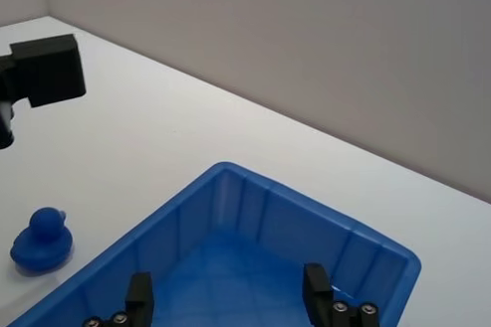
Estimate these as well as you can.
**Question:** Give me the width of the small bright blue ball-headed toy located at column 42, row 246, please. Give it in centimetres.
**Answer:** Around 4.2 centimetres, I'd say.

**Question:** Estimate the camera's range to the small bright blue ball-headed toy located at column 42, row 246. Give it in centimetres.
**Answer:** Somewhere near 32.0 centimetres.

